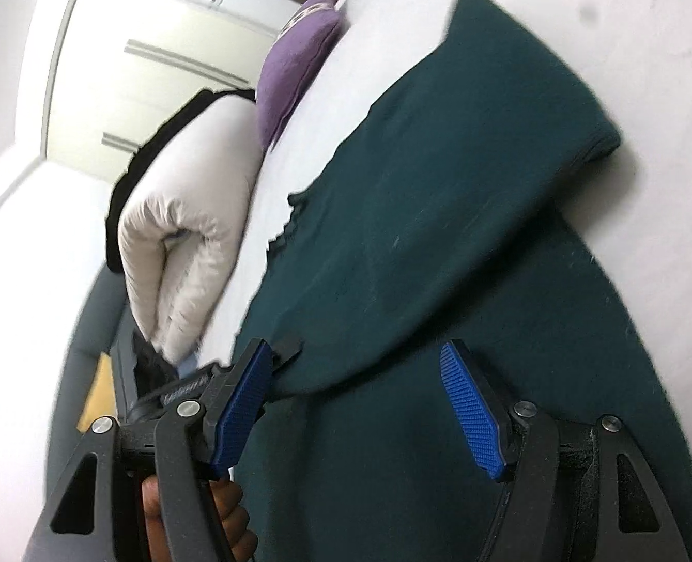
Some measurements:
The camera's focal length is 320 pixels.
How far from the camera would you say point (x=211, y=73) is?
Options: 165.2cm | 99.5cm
165.2cm
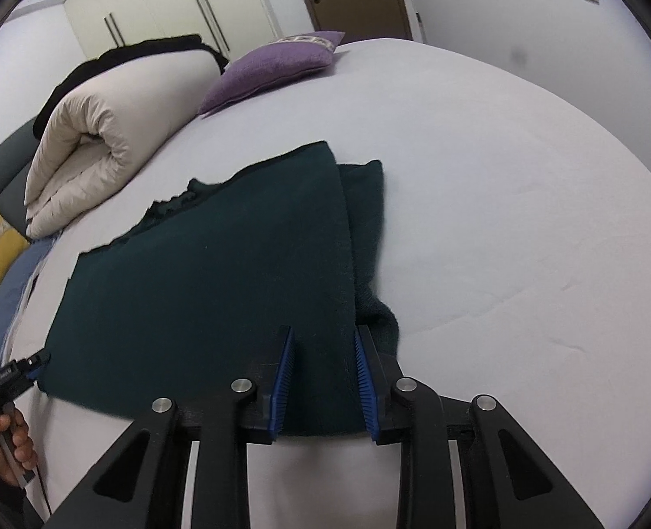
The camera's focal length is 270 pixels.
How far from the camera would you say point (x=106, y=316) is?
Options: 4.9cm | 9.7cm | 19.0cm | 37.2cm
19.0cm
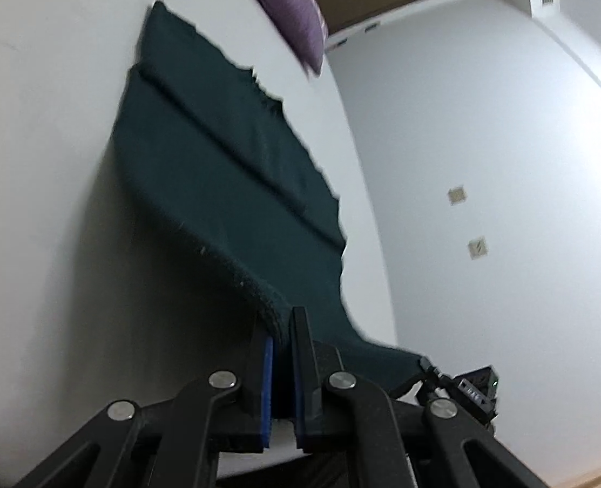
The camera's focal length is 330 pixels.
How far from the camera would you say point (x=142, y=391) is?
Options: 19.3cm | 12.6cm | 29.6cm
19.3cm
